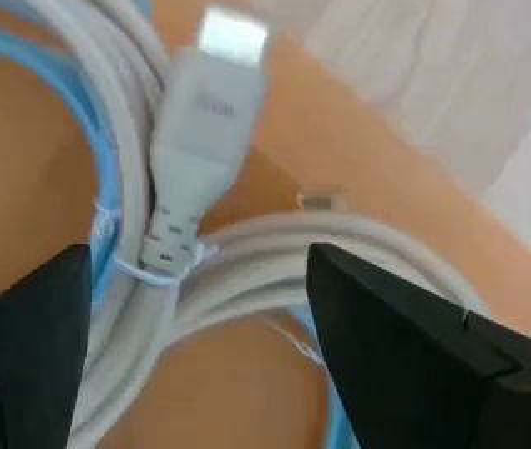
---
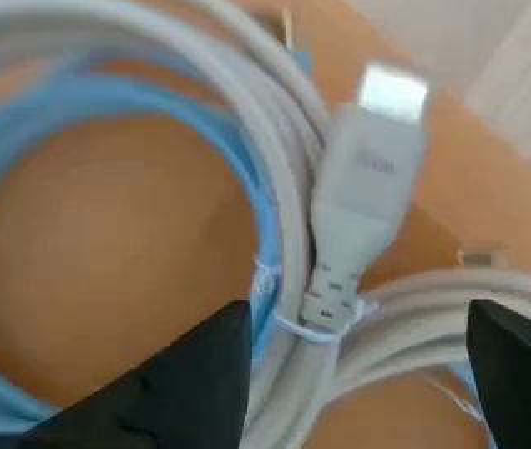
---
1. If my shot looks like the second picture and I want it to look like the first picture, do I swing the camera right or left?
Right
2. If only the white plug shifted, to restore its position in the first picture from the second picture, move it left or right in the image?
Left
